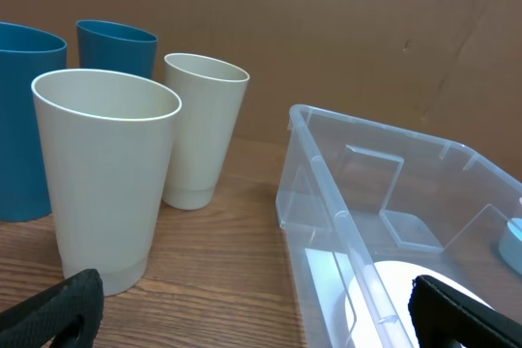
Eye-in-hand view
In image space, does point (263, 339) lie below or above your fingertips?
below
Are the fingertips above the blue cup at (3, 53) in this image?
no
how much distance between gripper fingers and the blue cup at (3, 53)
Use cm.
~25.2 centimetres
